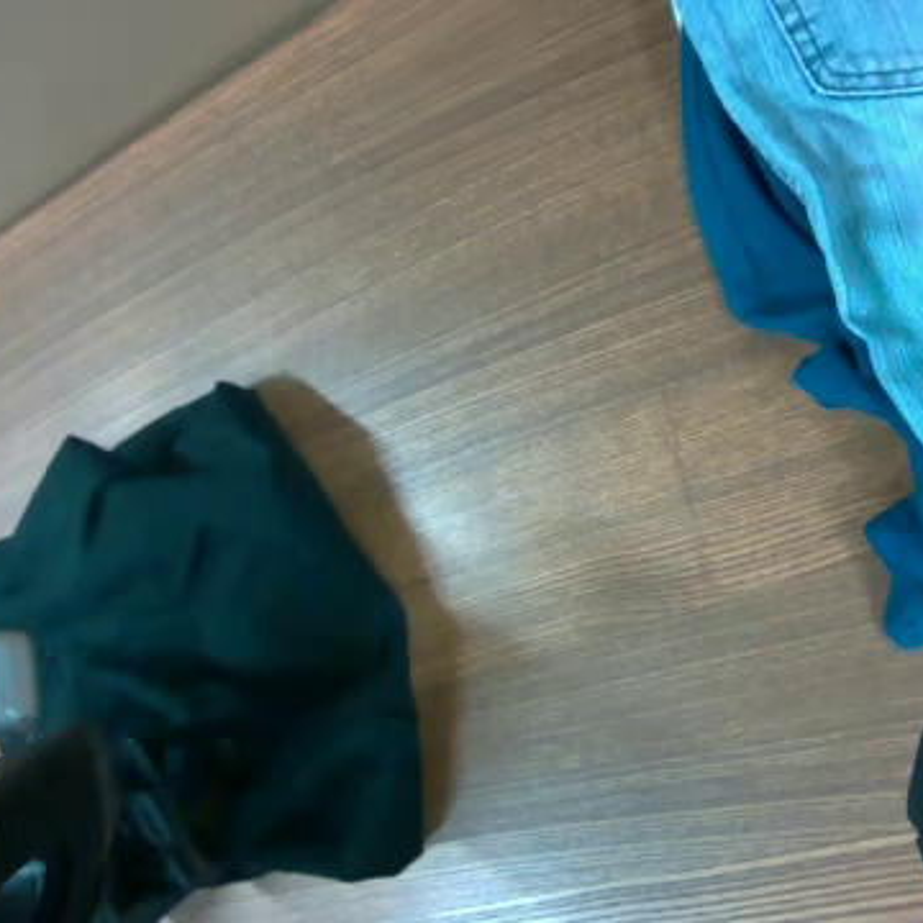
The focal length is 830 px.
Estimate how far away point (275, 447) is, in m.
0.44
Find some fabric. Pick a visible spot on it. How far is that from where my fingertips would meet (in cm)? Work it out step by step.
Where the fingertips would meet: pixel (528, 765), depth: about 9.5 cm
Fabric: pixel (193, 590), depth: about 44.4 cm
Forward = object depth - fingertip depth = 44.4 - 9.5 = 34.9 cm
Right of the fingertips: about -18.0 cm
Down from the fingertips: about 3.5 cm
Straight-line distance = sqrt(forward^2 + right^2 + down^2) = sqrt(34.9^2 + (-18.0)^2 + 3.5^2) = 39.4 cm
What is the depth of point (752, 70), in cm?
34.7
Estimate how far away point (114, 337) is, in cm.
53.8
